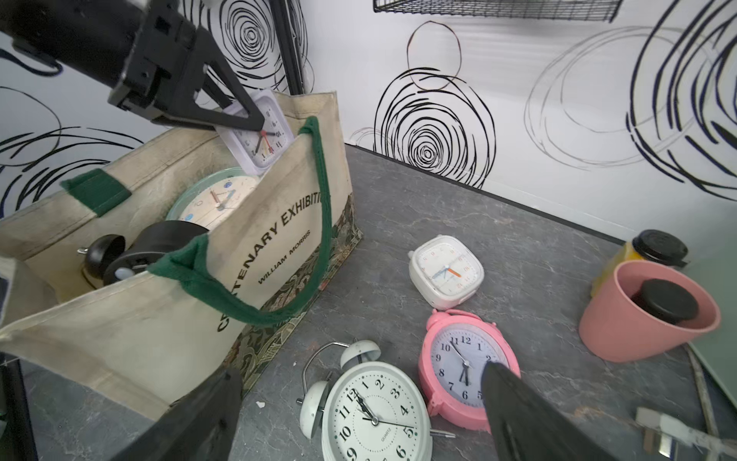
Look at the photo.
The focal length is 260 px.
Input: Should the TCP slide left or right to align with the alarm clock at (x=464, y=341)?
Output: Right.
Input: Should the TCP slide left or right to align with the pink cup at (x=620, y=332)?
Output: Right.
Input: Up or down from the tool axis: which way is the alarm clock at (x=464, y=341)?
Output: Down.
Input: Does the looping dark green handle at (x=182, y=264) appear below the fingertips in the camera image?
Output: No.
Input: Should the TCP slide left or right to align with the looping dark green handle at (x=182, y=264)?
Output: Left.
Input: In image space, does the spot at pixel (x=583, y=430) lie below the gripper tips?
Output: Yes.
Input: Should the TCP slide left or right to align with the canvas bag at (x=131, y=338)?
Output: Left.
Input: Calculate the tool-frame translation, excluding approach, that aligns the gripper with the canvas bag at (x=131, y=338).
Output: 15.6 centimeters left / 5.1 centimeters down.
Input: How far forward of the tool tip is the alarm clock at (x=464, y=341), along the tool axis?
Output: 16.5 centimeters.
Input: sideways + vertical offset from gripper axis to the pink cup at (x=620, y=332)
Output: 27.6 centimeters right / 12.6 centimeters down.
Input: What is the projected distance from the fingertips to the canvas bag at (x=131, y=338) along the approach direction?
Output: 6.1 centimeters.
